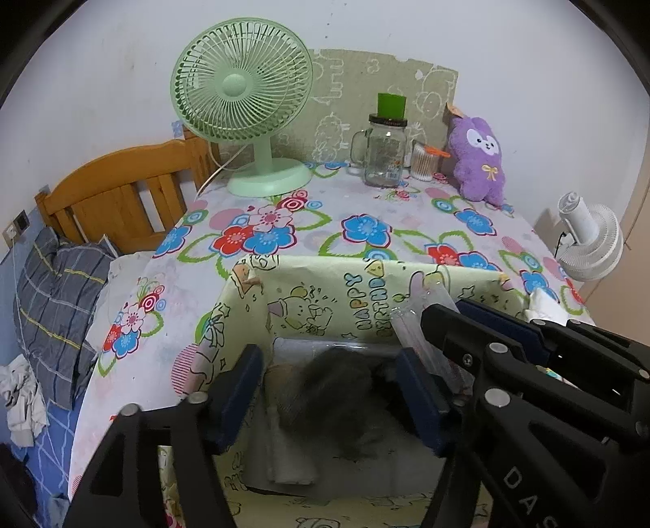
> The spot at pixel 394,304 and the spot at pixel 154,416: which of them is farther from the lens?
the spot at pixel 394,304
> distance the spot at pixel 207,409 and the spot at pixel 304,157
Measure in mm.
590 mm
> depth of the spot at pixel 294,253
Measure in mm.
314 mm
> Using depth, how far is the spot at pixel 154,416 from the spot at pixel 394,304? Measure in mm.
158 mm
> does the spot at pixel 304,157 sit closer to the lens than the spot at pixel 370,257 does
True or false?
false
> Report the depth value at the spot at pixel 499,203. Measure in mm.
441 mm
